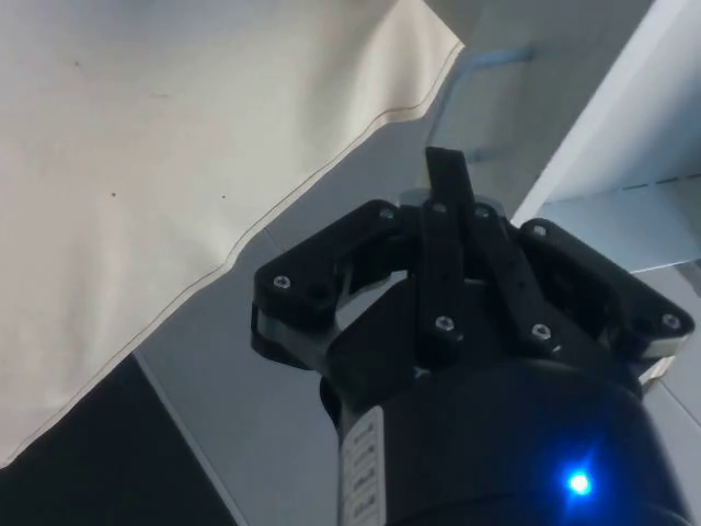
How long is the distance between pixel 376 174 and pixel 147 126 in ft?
3.055

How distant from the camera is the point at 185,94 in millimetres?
502

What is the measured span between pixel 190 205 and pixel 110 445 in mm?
826

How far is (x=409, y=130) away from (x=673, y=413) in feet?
2.404

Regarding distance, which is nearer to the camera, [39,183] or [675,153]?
[675,153]

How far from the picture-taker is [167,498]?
4.261 feet

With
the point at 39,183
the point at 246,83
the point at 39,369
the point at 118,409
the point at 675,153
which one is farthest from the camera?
the point at 118,409

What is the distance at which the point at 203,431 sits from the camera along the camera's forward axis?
1.482m

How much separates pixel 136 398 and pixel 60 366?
771mm

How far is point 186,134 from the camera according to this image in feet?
1.771

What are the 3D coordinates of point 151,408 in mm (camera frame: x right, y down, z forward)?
(-442, 293, 1471)

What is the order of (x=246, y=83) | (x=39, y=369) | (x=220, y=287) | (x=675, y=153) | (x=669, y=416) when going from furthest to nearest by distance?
(x=220, y=287) → (x=669, y=416) → (x=39, y=369) → (x=246, y=83) → (x=675, y=153)

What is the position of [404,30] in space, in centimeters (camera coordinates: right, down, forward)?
(4.6, -21.8, 59.6)

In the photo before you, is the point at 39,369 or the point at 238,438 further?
the point at 238,438

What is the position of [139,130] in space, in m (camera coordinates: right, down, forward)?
(-0.160, -0.108, 0.503)

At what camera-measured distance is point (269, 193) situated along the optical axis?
69.8 centimetres

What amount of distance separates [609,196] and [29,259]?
447 millimetres

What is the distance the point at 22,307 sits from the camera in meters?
0.592

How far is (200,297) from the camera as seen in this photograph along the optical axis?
59.92 inches

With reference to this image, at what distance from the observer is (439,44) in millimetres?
651

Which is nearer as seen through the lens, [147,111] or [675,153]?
[675,153]

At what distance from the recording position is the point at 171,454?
1.408 metres

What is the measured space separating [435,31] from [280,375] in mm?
948
